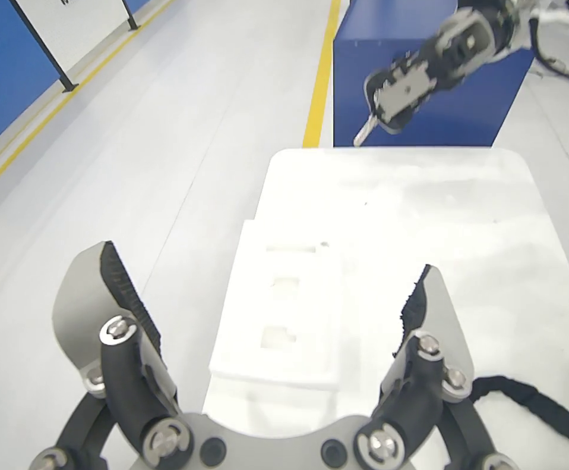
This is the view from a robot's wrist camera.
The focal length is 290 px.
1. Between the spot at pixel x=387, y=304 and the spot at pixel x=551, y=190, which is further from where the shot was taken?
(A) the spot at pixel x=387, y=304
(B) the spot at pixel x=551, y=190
B
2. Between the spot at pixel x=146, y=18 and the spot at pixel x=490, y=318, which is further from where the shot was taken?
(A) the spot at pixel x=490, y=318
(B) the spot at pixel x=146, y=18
B
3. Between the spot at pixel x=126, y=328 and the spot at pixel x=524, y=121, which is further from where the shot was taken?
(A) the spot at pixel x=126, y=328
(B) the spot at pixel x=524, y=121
B
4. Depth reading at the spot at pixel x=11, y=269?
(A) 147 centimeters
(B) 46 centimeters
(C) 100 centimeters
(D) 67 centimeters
A
